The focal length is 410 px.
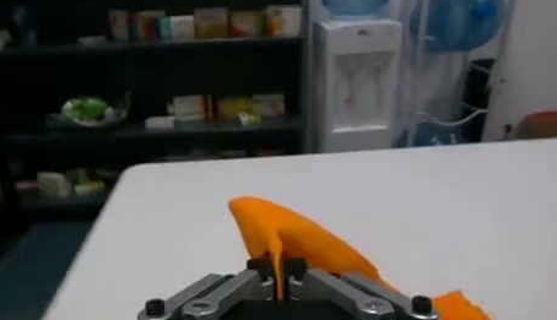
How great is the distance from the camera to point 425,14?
1614mm

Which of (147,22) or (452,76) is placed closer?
(147,22)

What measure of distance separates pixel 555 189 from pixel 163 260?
53.6 centimetres

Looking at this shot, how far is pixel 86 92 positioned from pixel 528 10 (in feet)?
6.89

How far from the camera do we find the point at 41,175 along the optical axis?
188.2 centimetres

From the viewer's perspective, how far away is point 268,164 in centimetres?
67.9

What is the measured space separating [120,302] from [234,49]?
1.64 m

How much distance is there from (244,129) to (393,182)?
3.839ft

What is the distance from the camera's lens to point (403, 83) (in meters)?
1.94

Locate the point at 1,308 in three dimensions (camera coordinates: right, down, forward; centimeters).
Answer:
(-105.6, 56.5, 145.5)

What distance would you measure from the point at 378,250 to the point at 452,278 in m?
0.08

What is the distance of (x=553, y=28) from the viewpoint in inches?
77.62

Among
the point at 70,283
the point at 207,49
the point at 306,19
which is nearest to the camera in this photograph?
the point at 70,283

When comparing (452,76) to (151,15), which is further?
(452,76)

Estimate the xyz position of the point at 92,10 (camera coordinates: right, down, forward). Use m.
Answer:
(-0.843, -0.677, 1.790)

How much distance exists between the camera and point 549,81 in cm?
207.6

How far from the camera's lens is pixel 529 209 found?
0.54 m

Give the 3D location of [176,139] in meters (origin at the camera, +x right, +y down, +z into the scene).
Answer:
(-0.497, -0.100, 1.933)

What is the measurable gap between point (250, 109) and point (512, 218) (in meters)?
1.47

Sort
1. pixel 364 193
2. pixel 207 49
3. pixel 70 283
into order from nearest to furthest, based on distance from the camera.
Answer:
pixel 70 283, pixel 364 193, pixel 207 49

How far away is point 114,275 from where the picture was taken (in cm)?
43.6

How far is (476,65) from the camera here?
1902 mm

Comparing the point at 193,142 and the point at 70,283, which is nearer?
the point at 70,283
